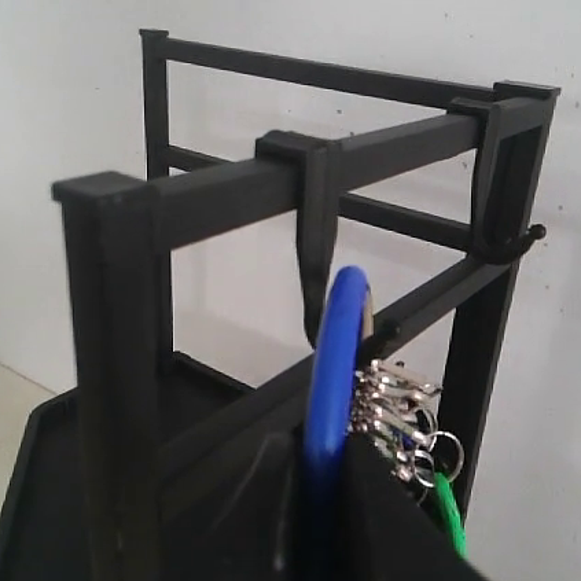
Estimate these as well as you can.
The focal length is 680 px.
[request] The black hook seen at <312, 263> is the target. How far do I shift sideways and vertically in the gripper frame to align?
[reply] left 0.1cm, up 2.8cm
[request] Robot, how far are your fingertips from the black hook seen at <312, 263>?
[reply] 5.0cm
